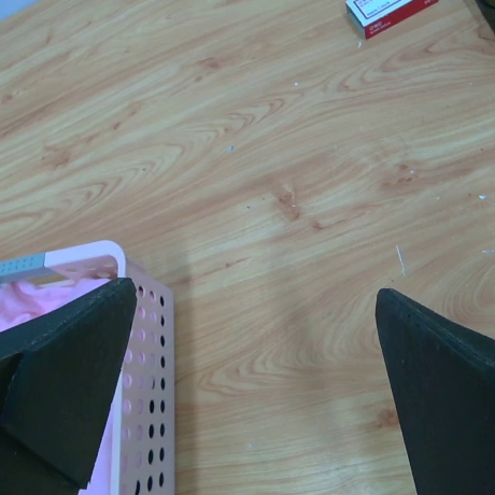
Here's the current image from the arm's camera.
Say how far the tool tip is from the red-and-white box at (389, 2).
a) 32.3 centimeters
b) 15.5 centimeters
a) 32.3 centimeters
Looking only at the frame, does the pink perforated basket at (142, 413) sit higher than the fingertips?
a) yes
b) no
b) no
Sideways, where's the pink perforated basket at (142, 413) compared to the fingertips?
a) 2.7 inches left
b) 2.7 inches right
a) 2.7 inches left
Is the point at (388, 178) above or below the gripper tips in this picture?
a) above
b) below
a) above
